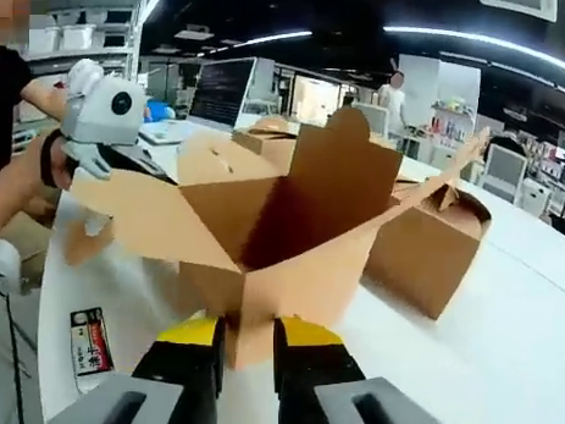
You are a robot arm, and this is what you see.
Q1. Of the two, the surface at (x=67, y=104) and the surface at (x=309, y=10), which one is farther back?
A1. The surface at (x=309, y=10) is the farther one.

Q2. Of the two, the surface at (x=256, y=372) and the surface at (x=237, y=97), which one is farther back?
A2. The surface at (x=237, y=97) is the farther one.

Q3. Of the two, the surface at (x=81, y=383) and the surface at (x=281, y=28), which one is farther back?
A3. The surface at (x=281, y=28) is the farther one.

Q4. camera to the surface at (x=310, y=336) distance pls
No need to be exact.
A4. Approximately 0.09 m.

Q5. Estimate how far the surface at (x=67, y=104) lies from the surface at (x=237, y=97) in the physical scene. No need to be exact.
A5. Somewhere around 0.59 m.

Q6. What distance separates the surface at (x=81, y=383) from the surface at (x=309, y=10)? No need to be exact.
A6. ~4.59 m

